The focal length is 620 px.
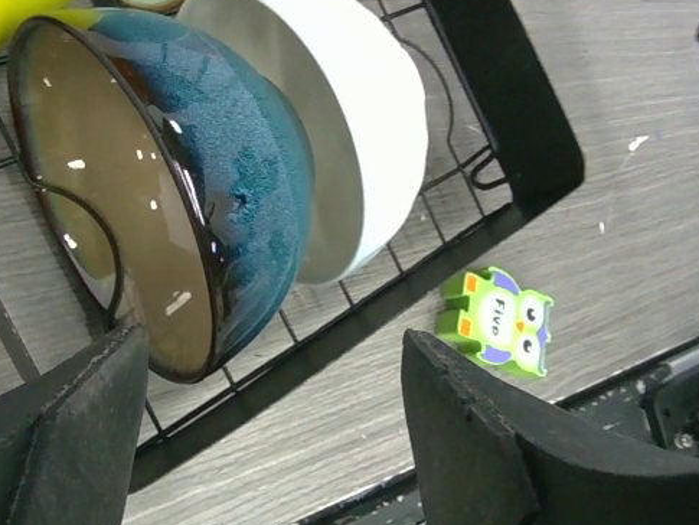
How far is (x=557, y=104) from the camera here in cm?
33.4

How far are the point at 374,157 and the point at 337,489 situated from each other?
0.180m

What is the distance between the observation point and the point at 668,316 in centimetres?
47.6

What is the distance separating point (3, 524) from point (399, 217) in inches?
6.67

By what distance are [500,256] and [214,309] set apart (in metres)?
0.264

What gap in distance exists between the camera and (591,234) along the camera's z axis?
44.5 centimetres

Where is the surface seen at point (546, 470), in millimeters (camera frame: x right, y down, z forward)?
(22, 23, 72)

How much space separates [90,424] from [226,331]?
0.070 m

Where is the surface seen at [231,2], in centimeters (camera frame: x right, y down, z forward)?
(-3.9, -8.6, 20.2)

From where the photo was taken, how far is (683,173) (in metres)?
0.521

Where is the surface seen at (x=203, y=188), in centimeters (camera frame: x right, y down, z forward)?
(-3.6, -1.8, 15.0)

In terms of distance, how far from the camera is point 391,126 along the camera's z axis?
7.91 inches

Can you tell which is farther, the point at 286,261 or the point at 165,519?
the point at 165,519

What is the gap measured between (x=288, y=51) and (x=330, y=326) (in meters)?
0.149

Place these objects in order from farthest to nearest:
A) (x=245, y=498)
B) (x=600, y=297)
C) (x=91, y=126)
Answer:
(x=600, y=297) → (x=245, y=498) → (x=91, y=126)

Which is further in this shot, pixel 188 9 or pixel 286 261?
pixel 188 9

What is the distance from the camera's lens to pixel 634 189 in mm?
482

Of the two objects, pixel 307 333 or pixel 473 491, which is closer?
pixel 473 491

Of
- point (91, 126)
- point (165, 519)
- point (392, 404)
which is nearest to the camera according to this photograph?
point (91, 126)

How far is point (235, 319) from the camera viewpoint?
0.170 meters

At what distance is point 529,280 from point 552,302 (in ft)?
0.076

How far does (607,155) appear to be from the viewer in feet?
1.545

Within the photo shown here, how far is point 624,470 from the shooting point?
6.6cm
